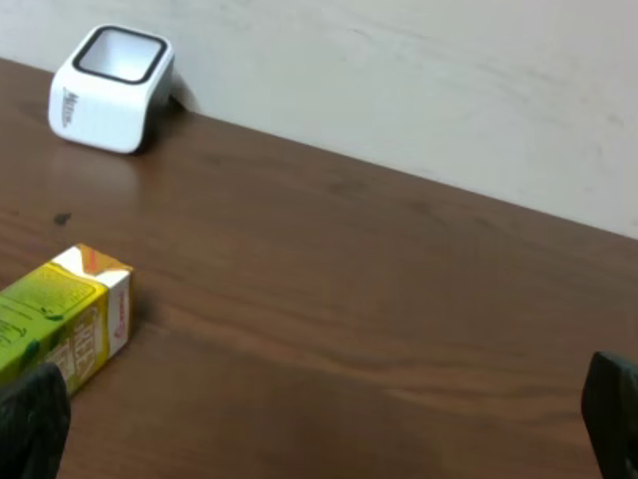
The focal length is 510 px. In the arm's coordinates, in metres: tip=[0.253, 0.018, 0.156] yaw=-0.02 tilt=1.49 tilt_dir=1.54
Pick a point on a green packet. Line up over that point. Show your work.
Green packet: at (57, 320)
Where the gripper would land: below the picture
Offset right in the picture ~ -0.098 m
Offset up in the picture ~ 0.112 m
Picture right, in the arm's axes = (cos(yaw), sin(yaw)) = (cos(-0.02), sin(-0.02)) = (1.000, -0.020)
Picture up, in the arm's axes = (-sin(yaw), cos(yaw)) = (0.020, 1.000)
Move = offset right * picture right + offset up * picture up = -0.098 * (1.000, -0.020) + 0.112 * (0.020, 1.000) = (-0.096, 0.114) m
Goal = tip + move = (0.253, 0.018) + (-0.096, 0.114) = (0.157, 0.132) m
Distance to move = sqrt((-0.096)**2 + 0.114**2) = 0.149 m
Lined up before moving (within 0.02 m)? 0.149 >= 0.02, so no
